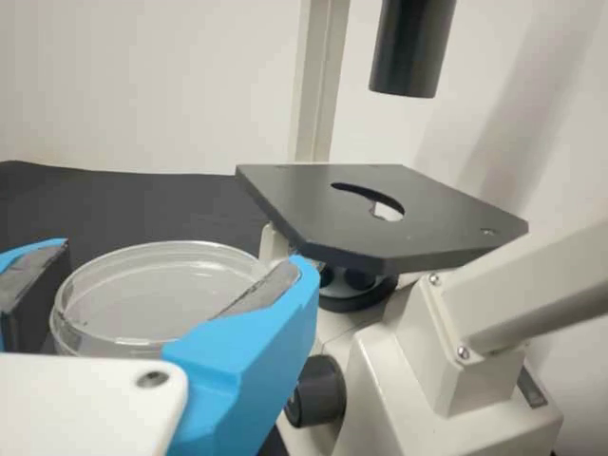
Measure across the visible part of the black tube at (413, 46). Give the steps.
Real size ≈ 4.8 cm
Endpoints: (376, 40), (445, 51)
Apparent size = √((445 - 376)² + (51 - 40)²) = 70 px
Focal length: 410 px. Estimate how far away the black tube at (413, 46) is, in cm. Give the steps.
Distance from the camera = focal length · real size / apparent size = 410 · 4.8 / 70 = 28.1 cm
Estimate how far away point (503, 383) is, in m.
0.250
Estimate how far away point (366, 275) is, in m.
0.342
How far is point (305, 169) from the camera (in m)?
0.419
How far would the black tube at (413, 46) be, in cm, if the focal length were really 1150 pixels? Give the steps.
Distance from the camera = focal length · real size / apparent size = 1150 · 4.8 / 70 = 78.9 cm
